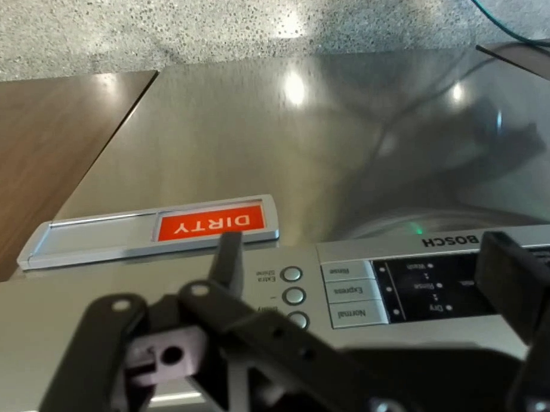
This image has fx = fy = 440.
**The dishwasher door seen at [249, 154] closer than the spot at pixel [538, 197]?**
Nope.

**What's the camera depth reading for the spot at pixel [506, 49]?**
82 centimetres.

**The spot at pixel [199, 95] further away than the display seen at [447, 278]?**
Yep.

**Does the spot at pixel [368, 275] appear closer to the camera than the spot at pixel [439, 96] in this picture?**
Yep.

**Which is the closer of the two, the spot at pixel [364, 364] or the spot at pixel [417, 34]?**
The spot at pixel [364, 364].

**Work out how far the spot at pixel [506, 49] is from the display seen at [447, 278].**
75 centimetres.

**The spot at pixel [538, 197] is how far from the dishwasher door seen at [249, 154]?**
27 centimetres.

